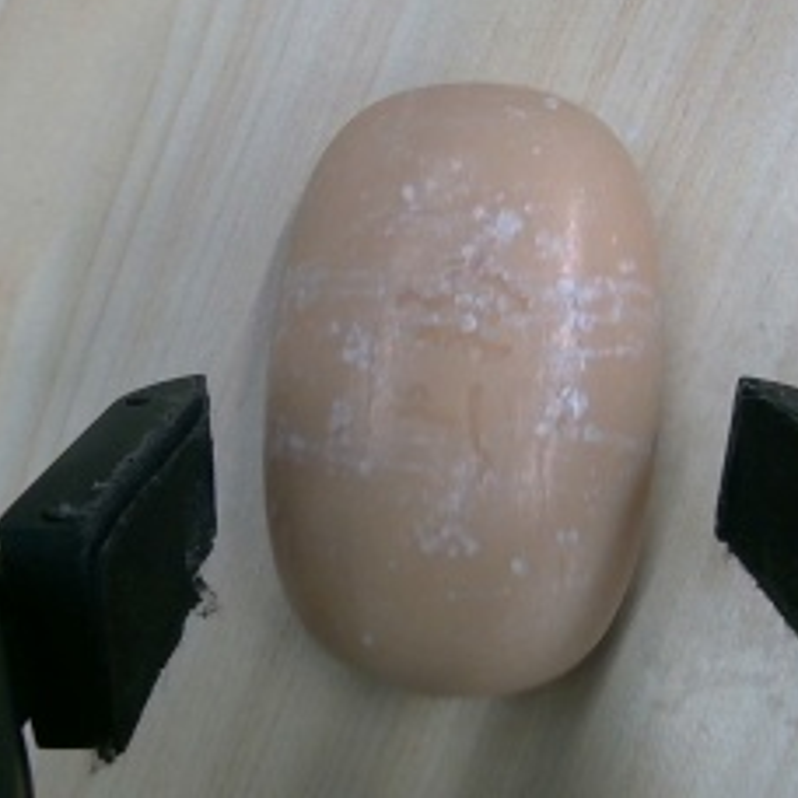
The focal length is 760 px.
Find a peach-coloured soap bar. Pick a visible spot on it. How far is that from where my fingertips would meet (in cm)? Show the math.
Where the fingertips would meet: at (471, 421), depth ≈ 11.2 cm
Peach-coloured soap bar: at (467, 355), depth ≈ 10.3 cm
Ahead = object depth - fingertip depth = 10.3 - 11.2 = -0.9 cm
Right of the fingertips ≈ -0.1 cm
Down from the fingertips ≈ -1.0 cm
Straight-line distance = √(ahead² + right² + down²) = √((-0.9)² + (-0.1)² + (-1.0)²) = 1.3 cm
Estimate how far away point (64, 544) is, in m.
0.064
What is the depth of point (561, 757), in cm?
12.3
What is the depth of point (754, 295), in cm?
12.6
